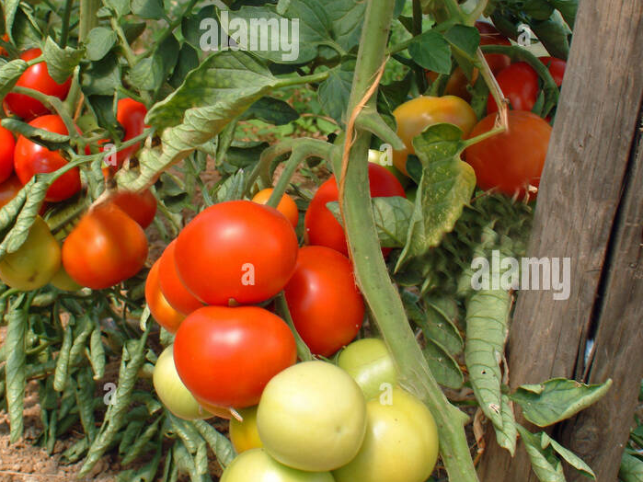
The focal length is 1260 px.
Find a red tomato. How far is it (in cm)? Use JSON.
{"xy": [232, 353], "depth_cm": 71.0}
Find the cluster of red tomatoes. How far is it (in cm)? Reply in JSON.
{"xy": [265, 372], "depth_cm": 71.4}
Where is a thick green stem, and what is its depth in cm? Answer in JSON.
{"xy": [373, 253], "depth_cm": 77.0}
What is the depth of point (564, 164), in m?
0.817
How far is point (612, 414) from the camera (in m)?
0.862
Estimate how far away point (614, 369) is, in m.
0.853
